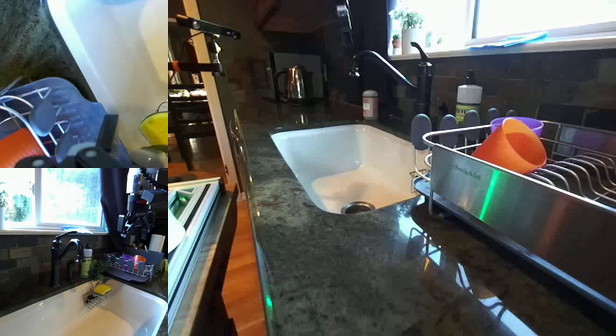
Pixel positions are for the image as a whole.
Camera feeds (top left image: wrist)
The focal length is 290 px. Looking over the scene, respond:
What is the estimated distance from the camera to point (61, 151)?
17.02 inches

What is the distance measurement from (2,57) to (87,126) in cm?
20.5

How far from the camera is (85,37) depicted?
0.405 m

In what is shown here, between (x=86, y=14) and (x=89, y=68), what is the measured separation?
0.077m

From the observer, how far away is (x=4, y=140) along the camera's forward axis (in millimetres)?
457

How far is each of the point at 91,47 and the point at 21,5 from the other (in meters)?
0.144

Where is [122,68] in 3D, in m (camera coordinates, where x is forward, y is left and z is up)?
(0.479, -0.063, 0.025)

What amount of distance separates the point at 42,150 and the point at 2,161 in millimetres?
55

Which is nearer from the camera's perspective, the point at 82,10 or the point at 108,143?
the point at 108,143

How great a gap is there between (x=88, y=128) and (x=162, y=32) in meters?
0.200

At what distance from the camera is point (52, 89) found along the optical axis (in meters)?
0.443

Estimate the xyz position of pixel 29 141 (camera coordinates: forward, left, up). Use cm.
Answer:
(46.0, 8.0, -8.7)

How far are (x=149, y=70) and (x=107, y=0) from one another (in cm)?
14.2

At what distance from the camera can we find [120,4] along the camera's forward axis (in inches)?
18.15

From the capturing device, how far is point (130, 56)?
1.620 ft

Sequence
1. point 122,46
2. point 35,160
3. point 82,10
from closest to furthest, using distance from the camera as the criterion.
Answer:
point 35,160, point 82,10, point 122,46

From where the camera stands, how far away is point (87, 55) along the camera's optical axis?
0.402 m

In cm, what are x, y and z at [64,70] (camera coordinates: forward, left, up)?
(51.2, 3.2, 2.3)

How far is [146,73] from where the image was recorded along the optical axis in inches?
20.10

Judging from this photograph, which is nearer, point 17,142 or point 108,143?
point 108,143

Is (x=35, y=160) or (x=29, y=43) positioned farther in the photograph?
(x=29, y=43)

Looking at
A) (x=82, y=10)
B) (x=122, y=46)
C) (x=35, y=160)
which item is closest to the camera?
(x=35, y=160)

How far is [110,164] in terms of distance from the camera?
0.350ft
